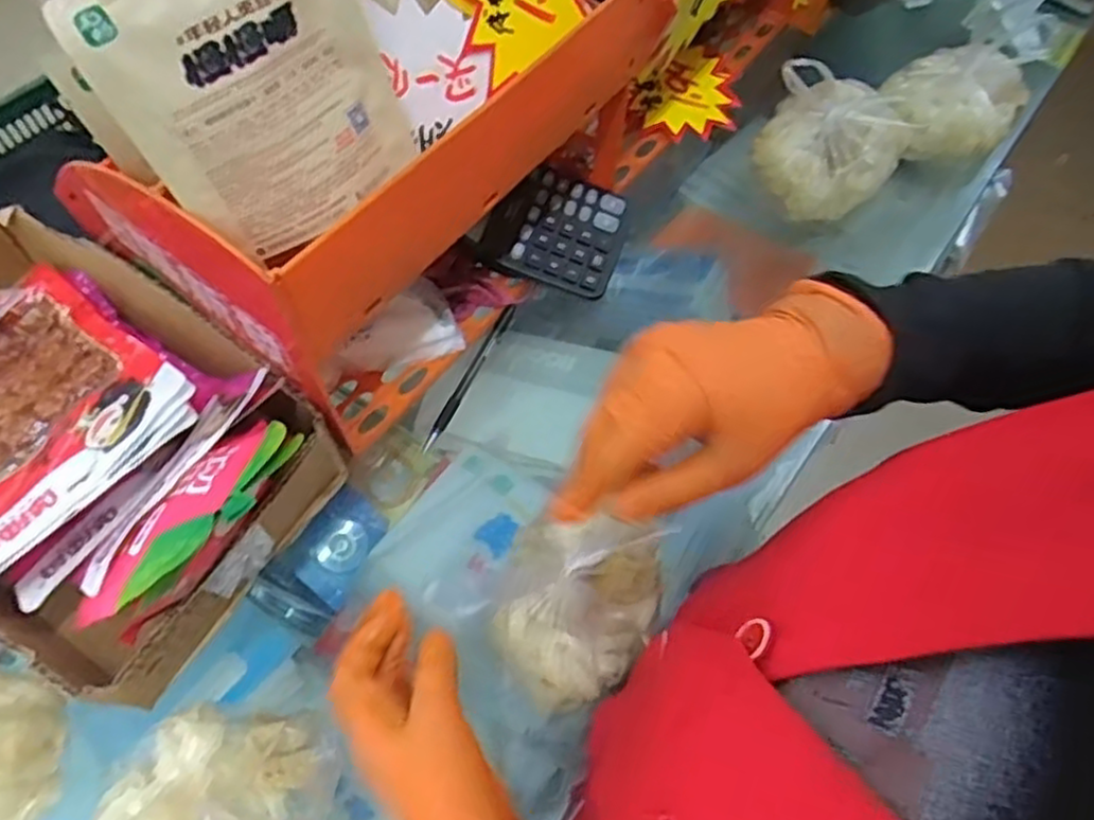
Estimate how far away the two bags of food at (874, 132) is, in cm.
71.5
